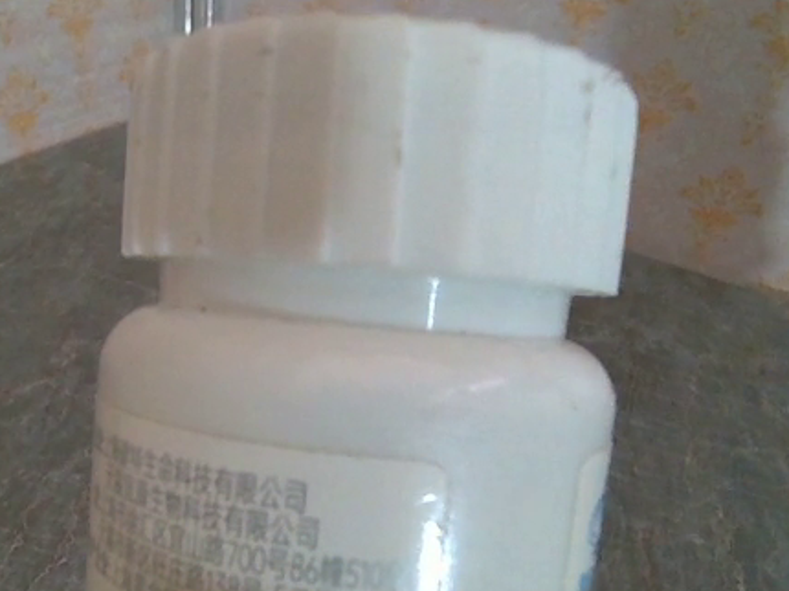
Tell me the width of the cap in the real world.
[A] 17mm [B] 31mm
[A] 17mm
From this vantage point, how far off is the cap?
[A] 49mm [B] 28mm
[A] 49mm
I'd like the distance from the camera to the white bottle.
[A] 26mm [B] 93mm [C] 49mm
[C] 49mm
